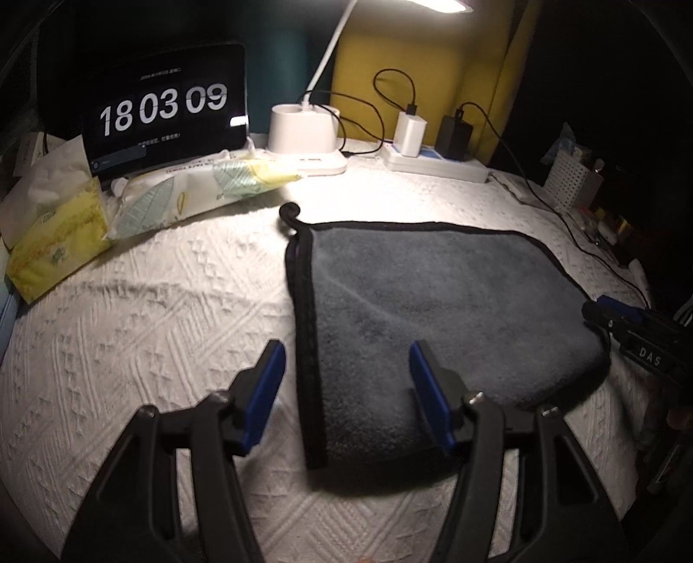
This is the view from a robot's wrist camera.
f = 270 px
The camera sees the white textured cloth located at (152, 329) at a depth of 14 cm.
In this image, the depth of the tablet clock located at (167, 108) is roughly 23 cm.
The distance from the camera to the spot at pixel (344, 72) is 31 cm.
The nearer to the camera, of the grey towel located at (438, 312) and the spot at pixel (395, 121), is the grey towel located at (438, 312).
A straight line from the white textured cloth located at (152, 329) to the grey towel located at (438, 312) would be 20 cm long.
Between the wipes pack located at (199, 191) and the spot at pixel (508, 214), the one closer to the camera is the wipes pack located at (199, 191).
Measured point to point, the tablet clock located at (167, 108) and the wipes pack located at (199, 191) are 19 cm apart.
